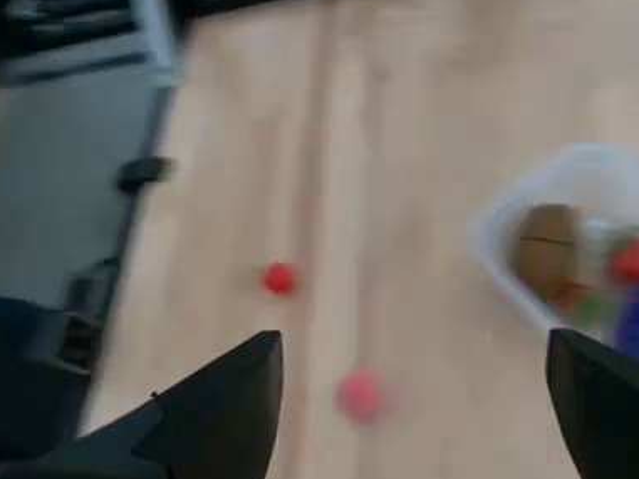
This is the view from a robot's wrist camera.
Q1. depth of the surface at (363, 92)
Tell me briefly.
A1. Around 21 inches.

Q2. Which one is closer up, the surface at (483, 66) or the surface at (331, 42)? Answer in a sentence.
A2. The surface at (483, 66) is the nearer one.

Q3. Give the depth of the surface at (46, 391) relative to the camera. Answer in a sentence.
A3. It's 18 inches away.

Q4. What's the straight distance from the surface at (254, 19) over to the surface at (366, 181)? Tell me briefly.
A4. Best guess: 11 inches.

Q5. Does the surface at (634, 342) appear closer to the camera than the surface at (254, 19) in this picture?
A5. yes

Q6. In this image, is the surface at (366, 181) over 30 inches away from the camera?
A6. no

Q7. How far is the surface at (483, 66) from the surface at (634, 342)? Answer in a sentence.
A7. They're about 12 inches apart.

